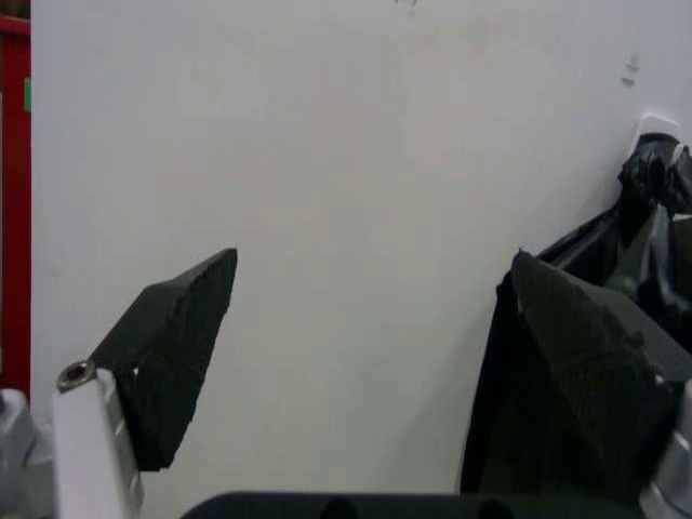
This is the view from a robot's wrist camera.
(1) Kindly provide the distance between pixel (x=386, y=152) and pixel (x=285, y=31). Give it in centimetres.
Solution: Around 16.3 centimetres.
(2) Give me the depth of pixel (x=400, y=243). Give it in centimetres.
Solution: Around 45.9 centimetres.
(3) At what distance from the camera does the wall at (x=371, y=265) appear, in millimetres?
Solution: Around 464 millimetres.
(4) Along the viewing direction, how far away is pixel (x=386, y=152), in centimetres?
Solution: Around 44.0 centimetres.
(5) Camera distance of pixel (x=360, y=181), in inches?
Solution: Around 17.6 inches.
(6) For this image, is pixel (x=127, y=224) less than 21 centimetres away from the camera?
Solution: No.
